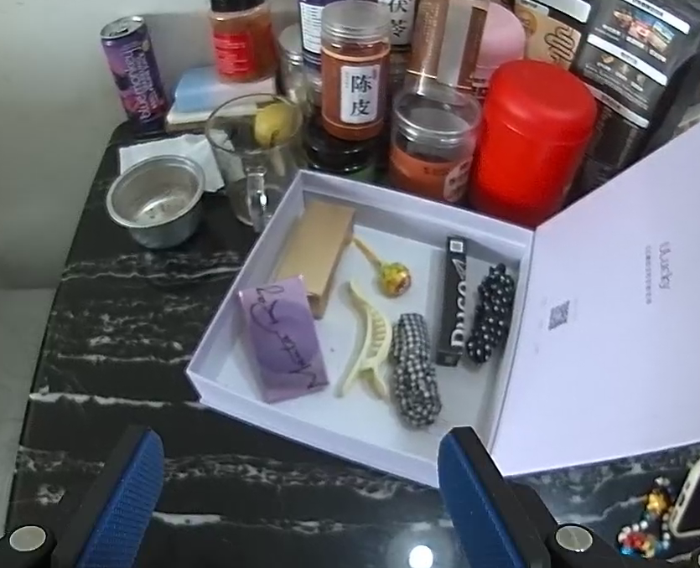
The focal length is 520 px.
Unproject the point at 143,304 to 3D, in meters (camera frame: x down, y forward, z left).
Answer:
(0.019, 0.454, 0.192)

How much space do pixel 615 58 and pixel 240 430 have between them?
1.539 ft

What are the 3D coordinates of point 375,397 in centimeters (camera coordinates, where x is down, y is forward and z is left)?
(9.0, 40.3, -2.1)

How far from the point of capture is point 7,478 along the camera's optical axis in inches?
23.87

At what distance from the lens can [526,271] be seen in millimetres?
412

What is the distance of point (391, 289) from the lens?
17.51 inches

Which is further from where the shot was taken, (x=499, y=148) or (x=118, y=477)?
(x=499, y=148)

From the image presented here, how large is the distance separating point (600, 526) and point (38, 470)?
0.464 m

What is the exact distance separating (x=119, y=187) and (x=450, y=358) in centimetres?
35.3

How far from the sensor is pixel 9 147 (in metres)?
0.640

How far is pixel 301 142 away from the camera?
45.0 cm

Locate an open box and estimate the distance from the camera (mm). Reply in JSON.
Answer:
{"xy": [219, 391], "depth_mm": 357}

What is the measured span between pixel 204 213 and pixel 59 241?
1.553ft

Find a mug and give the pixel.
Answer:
[252,152]

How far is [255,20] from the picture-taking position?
1.605 feet

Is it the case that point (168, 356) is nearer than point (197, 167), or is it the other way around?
point (168, 356)

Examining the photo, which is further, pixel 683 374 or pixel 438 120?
pixel 438 120

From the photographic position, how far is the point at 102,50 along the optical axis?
0.543m

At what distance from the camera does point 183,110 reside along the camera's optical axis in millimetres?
557
